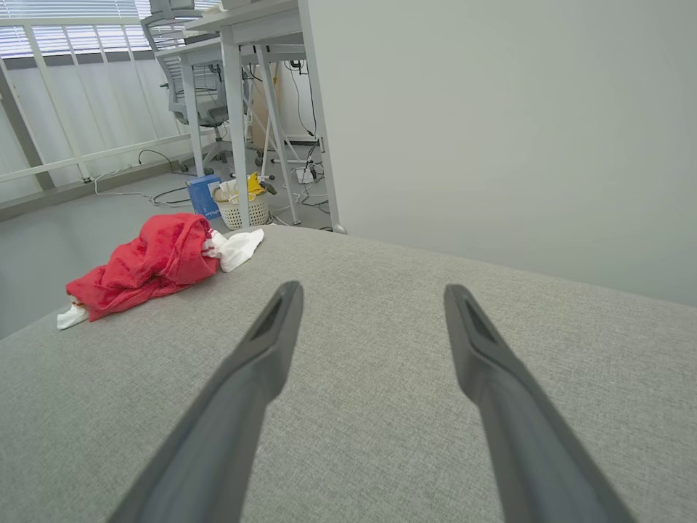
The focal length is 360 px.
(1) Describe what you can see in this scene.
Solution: A gripper with two grey fingers is held over a grey fabric-covered surface, with a crumpled red and white cloth item lying towards the left. A plain pale panel fills the right side. In the background there are white-legged tables, a grey mesh office chair, a basket, cables and a window with blinds.
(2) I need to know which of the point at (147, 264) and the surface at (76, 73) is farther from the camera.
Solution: the surface at (76, 73)
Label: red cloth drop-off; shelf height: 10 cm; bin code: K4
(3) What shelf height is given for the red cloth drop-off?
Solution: 10 cm
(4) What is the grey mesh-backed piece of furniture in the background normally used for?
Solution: Sitting on at a desk
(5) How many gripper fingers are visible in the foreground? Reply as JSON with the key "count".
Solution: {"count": 2}
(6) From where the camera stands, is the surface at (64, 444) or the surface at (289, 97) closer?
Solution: the surface at (64, 444)
